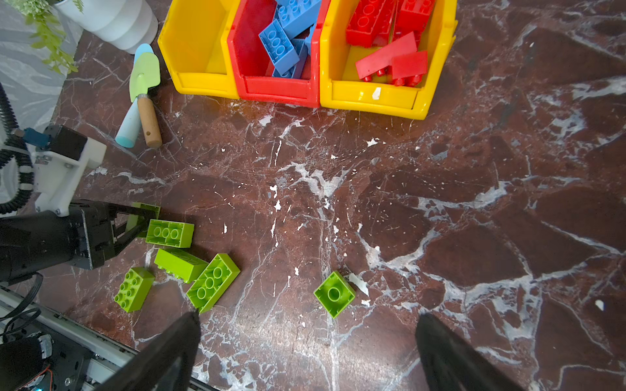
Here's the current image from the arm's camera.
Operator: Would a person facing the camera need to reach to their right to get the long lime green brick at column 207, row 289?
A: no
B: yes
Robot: B
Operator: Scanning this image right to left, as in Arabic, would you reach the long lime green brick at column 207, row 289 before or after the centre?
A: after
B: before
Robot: A
